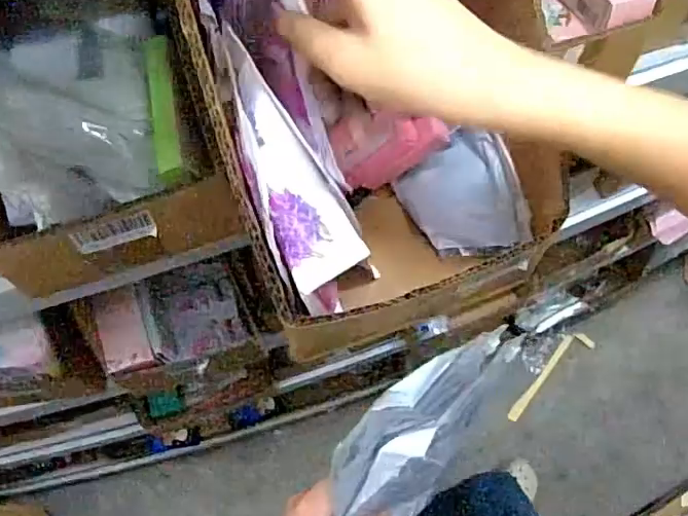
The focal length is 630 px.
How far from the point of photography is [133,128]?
0.356 m

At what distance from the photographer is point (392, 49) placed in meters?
0.232

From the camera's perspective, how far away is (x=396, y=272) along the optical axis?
1.251 feet

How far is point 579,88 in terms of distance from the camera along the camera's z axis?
229 mm

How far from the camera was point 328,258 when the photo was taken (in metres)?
0.264

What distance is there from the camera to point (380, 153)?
1.198 ft

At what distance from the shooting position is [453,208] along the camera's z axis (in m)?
0.371

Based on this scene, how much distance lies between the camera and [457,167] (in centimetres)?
37.7

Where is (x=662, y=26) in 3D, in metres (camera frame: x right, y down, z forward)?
(0.247, -0.170, 0.417)

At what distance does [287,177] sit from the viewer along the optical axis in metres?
0.267
